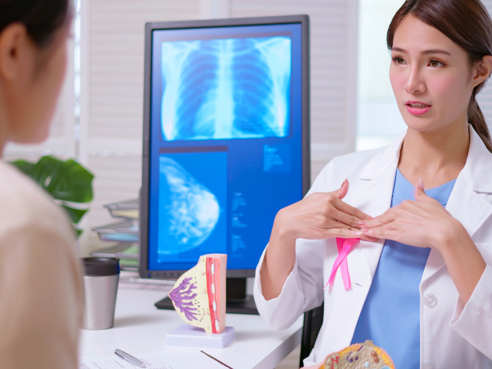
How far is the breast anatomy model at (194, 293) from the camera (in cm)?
134.4
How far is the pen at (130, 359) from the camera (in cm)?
118.9
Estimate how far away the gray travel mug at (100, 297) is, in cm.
142.2
